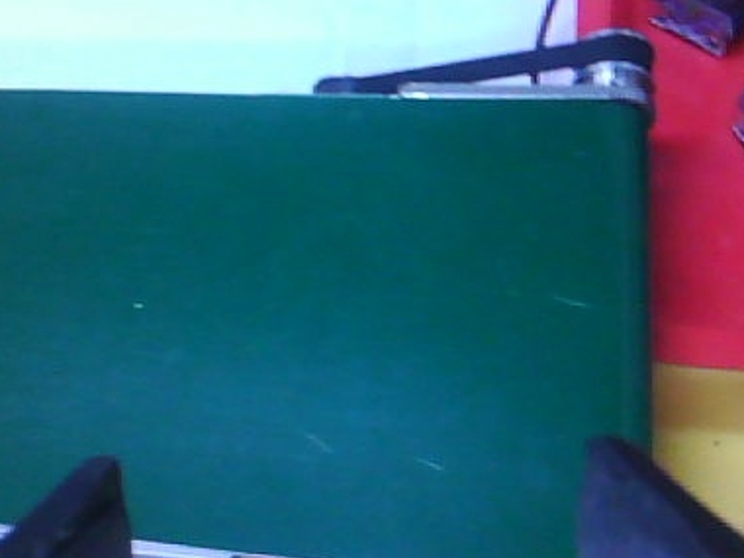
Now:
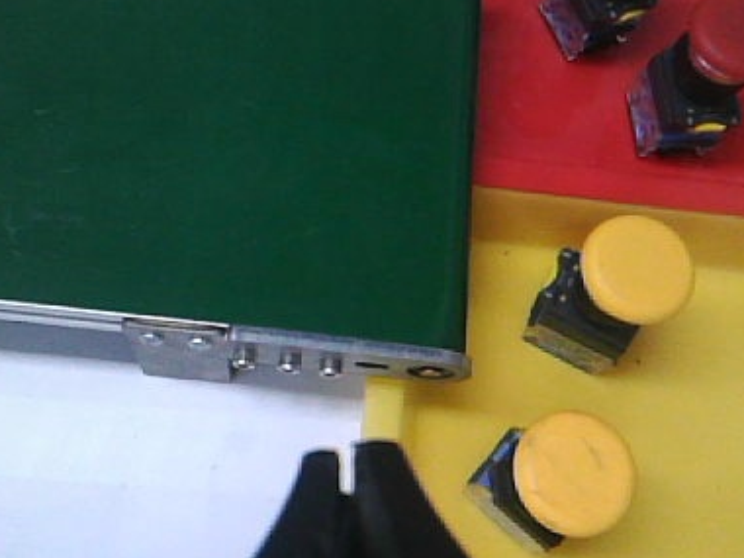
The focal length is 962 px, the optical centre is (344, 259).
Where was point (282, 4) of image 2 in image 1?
[408, 172]
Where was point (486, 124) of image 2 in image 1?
[677, 278]
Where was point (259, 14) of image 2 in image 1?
[381, 186]
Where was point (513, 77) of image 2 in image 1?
[708, 218]
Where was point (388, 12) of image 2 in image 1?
[533, 168]
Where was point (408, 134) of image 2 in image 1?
[563, 314]
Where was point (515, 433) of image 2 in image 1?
out of view
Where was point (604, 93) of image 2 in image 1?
out of view
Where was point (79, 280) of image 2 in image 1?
[179, 515]
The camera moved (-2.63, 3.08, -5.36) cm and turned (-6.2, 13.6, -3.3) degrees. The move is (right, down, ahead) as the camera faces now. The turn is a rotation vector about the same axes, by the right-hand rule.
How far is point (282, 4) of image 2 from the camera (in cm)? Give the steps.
In image 1: (408, 172)
Lens distortion: small
Corrected for the turn = (408, 172) rotated by (6.2, -13.6, 3.3) degrees = (185, 61)
Shift in x = 185 − 282 = -97 px
Pixels from centre = 185 − 344 = -159 px
Depth = (focal length × move right − pixels from centre × move ahead) ÷ shift = (962 × (-2.63) − (-159) × (-5.36)) ÷ (-97) = (-2530.06 − 852.24) ÷ (-97) = -3382.3 ÷ (-97) = 34.9 cm
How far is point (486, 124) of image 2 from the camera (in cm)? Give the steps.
In image 1: (677, 278)
Lens distortion: small
Corrected for the turn = (677, 278) rotated by (6.2, -13.6, 3.3) degrees = (438, 187)
Shift in y = 187 − 124 = 63 px
Pixels from centre = 187 − 259 = -72 px
Depth = (focal length × move down − pixels from centre × move ahead) ÷ shift = (962 × 3.08 − (-72) × (-5.36)) ÷ 63 = (2962.96 − 385.92) ÷ 63 = 2577.04 ÷ 63 = 40.9 cm
